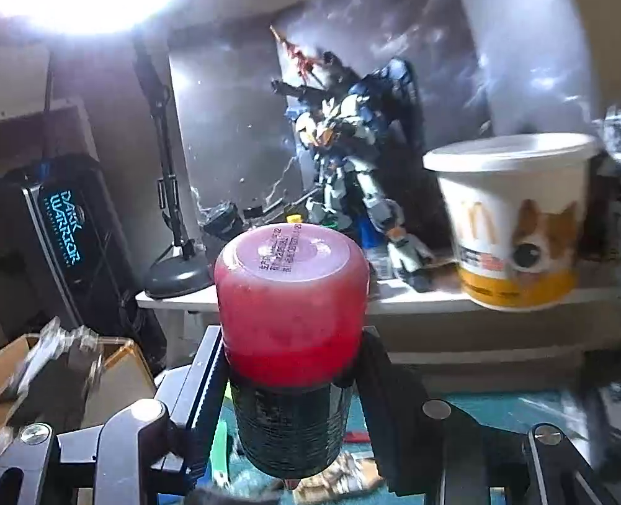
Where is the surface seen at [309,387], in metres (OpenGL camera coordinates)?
(0.000, -0.034, -0.094)

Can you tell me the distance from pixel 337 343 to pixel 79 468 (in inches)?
2.67

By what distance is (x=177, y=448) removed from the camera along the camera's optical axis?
73mm

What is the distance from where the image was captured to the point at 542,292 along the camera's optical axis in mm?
300

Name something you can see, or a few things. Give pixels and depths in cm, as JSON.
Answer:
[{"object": "black computer case", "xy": [57, 238], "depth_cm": 54.5}, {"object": "black bottle", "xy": [290, 338], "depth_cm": 8.8}]

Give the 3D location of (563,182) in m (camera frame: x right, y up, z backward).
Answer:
(0.208, 0.055, -0.261)

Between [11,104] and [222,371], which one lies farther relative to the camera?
[11,104]

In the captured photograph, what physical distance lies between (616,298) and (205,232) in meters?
0.519

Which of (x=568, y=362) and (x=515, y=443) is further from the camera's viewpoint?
(x=568, y=362)

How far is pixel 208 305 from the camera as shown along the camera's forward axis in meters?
0.509

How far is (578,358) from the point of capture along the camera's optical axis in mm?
384

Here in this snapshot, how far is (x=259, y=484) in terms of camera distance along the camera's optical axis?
1.114 ft

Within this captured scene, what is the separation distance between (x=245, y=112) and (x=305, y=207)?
17.0cm

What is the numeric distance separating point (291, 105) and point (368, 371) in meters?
0.498

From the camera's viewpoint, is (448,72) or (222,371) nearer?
(222,371)

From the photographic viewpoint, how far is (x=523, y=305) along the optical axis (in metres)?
0.311

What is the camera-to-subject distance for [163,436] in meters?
0.074

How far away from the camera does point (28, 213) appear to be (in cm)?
50.4
